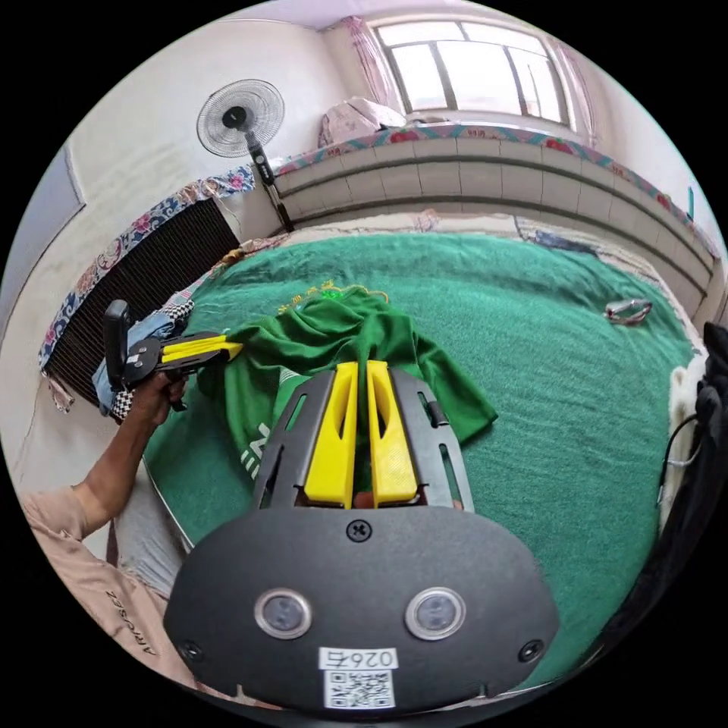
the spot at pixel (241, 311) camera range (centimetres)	54.2
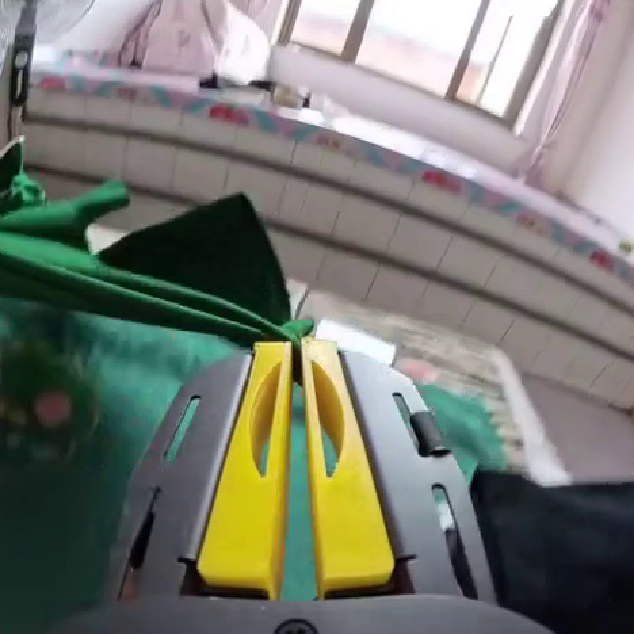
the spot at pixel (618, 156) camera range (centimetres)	253.1
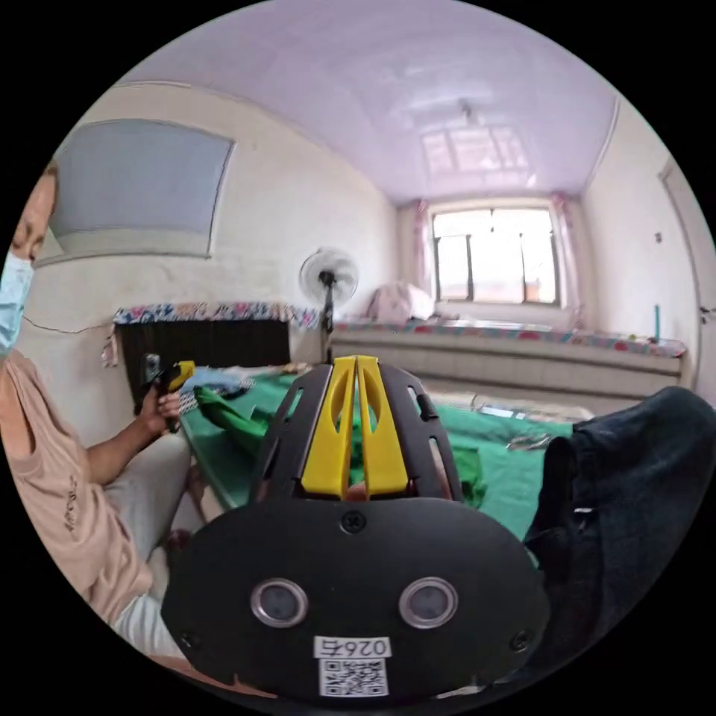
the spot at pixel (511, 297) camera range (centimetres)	301.9
